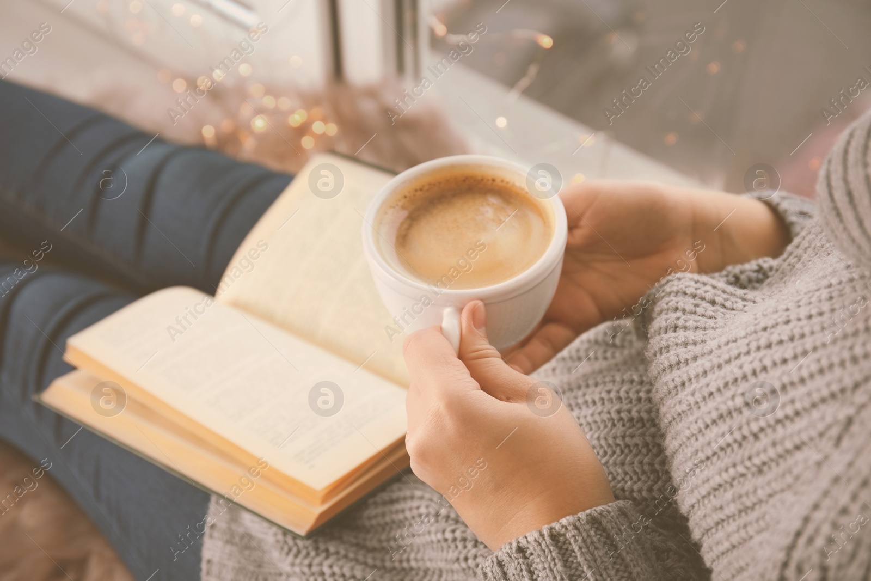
> The open book seen at (x=259, y=367) from the white ceramic cup seen at (x=448, y=303), distance, in cm? Answer in a sentence.
The distance is about 16.1cm.
> What's the actual width across the white ceramic cup seen at (x=448, y=303), in cm? Answer in a sentence.
It measures about 9.4cm.
> distance camera the white ceramic cup seen at (x=448, y=303)
Measure in cm. Answer in a sentence.
The white ceramic cup seen at (x=448, y=303) sits about 38.0cm away.
> What distance separates the open book seen at (x=259, y=367) from the camera, in cm? Tell me briefly.
About 49.0cm.
